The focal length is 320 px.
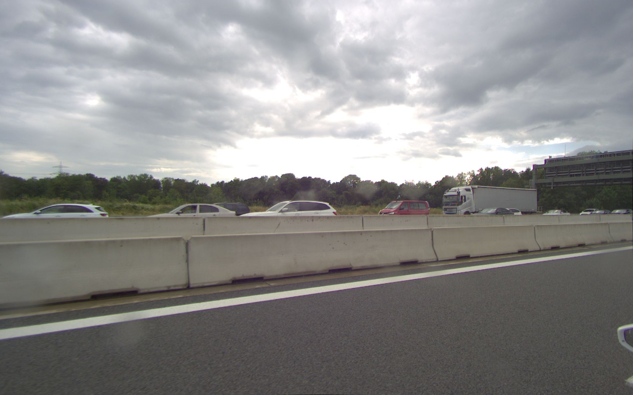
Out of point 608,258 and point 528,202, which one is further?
point 528,202

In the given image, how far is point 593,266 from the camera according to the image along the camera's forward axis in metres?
7.62

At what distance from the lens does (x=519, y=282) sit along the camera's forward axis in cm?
599

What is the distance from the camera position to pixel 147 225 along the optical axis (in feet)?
29.8

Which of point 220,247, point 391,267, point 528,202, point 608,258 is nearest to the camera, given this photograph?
point 220,247

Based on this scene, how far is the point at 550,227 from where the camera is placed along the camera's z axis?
38.4ft

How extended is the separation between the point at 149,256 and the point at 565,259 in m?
9.92

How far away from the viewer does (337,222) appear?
1232 cm

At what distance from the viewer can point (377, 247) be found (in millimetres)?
7586

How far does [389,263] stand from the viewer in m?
7.56

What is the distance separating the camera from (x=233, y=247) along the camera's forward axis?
588 centimetres

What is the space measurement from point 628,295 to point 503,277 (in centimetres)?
179

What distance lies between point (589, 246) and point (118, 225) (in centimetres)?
1495

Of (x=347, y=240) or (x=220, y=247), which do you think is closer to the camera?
(x=220, y=247)

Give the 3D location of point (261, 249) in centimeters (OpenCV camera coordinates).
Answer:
(-109, 91, 616)

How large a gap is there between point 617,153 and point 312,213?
64662 millimetres

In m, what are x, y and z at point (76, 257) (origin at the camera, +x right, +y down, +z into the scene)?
(-3.50, 0.80, 4.69)

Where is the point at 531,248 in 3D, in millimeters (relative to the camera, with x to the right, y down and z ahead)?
(7012, 1526, 10698)

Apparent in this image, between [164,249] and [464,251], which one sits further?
[464,251]

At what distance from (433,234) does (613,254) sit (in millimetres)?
5808

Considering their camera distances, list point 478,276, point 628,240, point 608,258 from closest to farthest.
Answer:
point 478,276, point 608,258, point 628,240

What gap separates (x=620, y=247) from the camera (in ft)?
36.8

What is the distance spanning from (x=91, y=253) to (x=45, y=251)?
21.3 inches
